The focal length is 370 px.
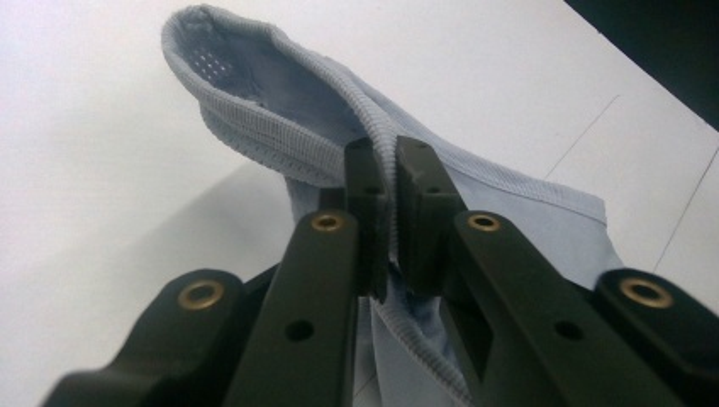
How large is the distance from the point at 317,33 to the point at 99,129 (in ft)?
0.47

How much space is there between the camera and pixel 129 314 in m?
0.15

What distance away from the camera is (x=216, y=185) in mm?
186

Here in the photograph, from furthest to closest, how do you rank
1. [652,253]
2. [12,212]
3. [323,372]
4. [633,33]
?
[633,33] → [652,253] → [12,212] → [323,372]

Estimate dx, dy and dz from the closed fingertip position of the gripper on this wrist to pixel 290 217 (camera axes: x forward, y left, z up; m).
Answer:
(0.083, 0.040, -0.012)

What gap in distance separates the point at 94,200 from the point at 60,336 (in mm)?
59

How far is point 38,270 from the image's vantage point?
15.1 centimetres

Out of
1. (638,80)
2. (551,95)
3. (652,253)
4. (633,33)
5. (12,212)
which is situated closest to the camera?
(12,212)

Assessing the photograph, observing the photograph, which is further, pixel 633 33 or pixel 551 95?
pixel 633 33

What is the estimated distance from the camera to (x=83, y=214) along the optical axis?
6.46 inches

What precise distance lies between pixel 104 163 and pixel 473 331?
0.600 ft

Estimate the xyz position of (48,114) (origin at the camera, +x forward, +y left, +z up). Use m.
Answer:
(0.177, 0.151, 0.043)

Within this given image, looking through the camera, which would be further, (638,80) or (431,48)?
(638,80)

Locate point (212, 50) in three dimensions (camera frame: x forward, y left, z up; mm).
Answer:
(122, 49, 51)

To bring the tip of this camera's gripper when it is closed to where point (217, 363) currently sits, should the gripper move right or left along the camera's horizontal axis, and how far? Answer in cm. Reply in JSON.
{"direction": "left", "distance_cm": 2.5}

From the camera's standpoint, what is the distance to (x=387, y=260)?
0.09 m

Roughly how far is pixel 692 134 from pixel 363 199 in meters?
0.38

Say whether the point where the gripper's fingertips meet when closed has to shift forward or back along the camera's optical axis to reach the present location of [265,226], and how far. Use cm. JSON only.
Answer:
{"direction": "forward", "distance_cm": 7.8}

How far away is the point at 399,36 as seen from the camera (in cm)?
27.0

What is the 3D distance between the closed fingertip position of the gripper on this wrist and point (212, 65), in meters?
0.07

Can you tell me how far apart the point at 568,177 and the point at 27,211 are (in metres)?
0.31

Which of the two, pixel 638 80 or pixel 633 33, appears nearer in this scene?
pixel 638 80

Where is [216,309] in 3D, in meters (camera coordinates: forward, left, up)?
(0.060, 0.023, -0.017)

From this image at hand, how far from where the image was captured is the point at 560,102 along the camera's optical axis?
289 mm

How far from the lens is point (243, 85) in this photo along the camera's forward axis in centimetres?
13.3

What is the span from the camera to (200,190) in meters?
0.18

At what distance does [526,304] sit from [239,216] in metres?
0.15
